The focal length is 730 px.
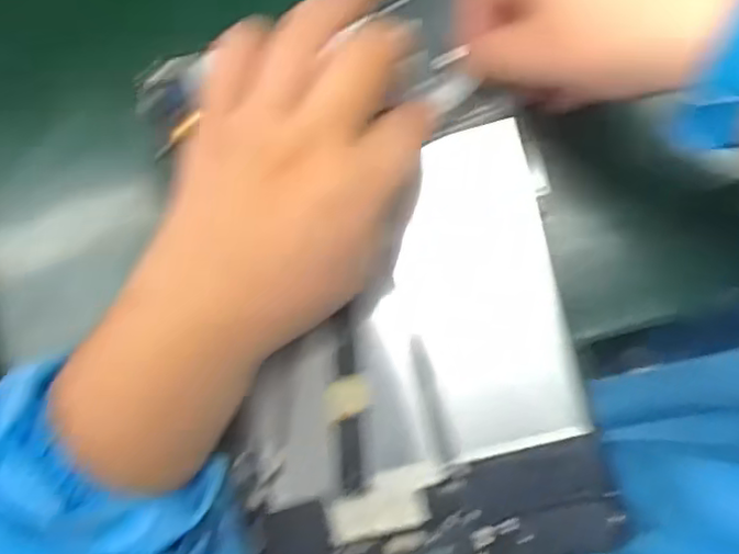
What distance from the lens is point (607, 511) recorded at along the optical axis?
27.4cm

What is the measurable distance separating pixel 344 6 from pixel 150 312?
0.13m

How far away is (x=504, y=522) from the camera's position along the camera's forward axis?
27.9 centimetres

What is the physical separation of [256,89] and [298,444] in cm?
14.2

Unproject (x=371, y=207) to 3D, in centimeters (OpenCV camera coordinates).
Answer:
(0.1, -2.5, 26.4)

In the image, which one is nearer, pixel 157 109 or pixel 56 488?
pixel 56 488

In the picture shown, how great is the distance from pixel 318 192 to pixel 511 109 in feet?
0.31

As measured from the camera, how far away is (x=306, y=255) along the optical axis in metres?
0.26

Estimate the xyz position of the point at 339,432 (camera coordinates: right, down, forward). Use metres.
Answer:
(-0.012, 0.063, 0.295)

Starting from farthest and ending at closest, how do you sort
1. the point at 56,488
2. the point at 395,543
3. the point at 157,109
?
the point at 157,109 > the point at 395,543 > the point at 56,488

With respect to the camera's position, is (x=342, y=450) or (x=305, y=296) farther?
(x=342, y=450)

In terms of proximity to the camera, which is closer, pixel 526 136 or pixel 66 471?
pixel 66 471

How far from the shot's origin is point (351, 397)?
29.5cm

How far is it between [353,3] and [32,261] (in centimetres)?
26.5

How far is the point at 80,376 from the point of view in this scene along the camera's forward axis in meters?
0.27

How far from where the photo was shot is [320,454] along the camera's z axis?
0.971ft

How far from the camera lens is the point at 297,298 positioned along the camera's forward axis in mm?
264

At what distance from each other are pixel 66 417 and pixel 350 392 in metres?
0.11

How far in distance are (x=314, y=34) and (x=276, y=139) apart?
3.8 centimetres

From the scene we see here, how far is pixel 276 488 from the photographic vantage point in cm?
29.7

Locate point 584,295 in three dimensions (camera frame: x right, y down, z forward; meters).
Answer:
(0.088, 0.008, 0.295)

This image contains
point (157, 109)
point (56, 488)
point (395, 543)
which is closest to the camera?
point (56, 488)

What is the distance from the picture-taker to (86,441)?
0.26m
